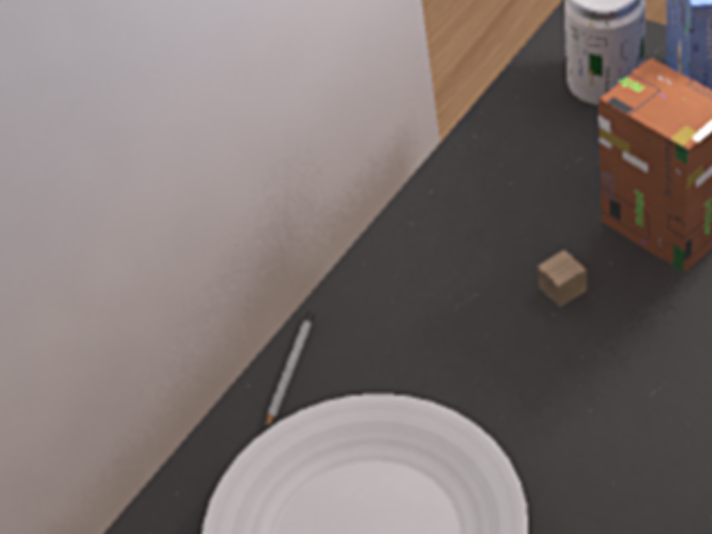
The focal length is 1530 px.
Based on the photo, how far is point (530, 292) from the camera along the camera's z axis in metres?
1.396

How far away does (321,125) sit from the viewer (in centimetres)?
175.4

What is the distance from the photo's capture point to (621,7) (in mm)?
1451

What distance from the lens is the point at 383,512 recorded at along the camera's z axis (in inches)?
49.52

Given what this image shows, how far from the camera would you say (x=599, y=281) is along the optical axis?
1394 mm

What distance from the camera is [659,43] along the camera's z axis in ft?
5.237

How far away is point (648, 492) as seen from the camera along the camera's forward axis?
4.070 feet

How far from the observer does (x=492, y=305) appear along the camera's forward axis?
1392 millimetres

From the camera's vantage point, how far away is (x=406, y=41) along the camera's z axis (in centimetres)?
184.6
